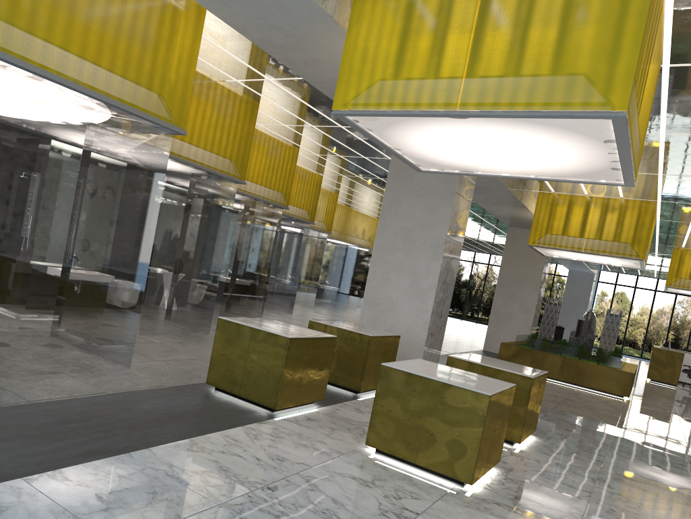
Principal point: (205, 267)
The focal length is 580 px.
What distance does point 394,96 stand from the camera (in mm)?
6803

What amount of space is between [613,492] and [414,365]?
3122 mm

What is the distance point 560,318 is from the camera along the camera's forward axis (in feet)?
138

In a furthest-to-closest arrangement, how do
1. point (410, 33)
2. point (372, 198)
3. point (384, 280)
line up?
point (372, 198)
point (384, 280)
point (410, 33)

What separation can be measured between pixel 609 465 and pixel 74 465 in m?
8.50

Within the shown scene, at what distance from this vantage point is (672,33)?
7.22m

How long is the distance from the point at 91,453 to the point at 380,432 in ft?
12.0

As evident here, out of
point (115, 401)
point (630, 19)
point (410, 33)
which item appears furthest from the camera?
point (115, 401)

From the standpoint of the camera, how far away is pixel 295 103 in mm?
13680

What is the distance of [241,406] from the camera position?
834 cm

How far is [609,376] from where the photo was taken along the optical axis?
57.1ft

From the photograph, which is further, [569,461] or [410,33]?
[569,461]

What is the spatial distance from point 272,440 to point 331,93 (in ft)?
21.5

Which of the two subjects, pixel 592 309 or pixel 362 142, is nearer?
pixel 362 142

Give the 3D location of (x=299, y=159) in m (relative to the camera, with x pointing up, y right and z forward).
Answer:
(3.97, 3.45, 20.98)

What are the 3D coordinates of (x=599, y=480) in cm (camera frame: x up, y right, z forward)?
(-296, 551, 806)

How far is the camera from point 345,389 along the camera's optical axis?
10.8 m

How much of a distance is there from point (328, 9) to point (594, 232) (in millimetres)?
14807

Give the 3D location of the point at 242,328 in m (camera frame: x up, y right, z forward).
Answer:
(-0.90, 0.55, 8.56)

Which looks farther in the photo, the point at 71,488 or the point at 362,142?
the point at 362,142

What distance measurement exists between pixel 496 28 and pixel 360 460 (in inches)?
201

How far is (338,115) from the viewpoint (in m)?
7.30

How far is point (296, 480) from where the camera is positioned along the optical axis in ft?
19.4
